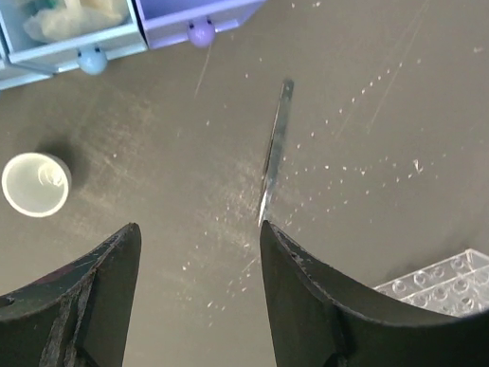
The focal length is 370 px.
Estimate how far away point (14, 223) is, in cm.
30.0
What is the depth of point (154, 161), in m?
0.301
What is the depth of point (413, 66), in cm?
30.5
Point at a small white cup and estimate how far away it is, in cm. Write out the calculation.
Location: (35, 179)
Endpoints: (30, 216), (40, 153)
Span in the image = √((40 - 30)² + (216 - 153)²) = 64 px
Physical span ≈ 4.5 cm
Distance from the camera = focal length · physical span / span in the image = 370 · 4.5 / 64 = 26.0 cm
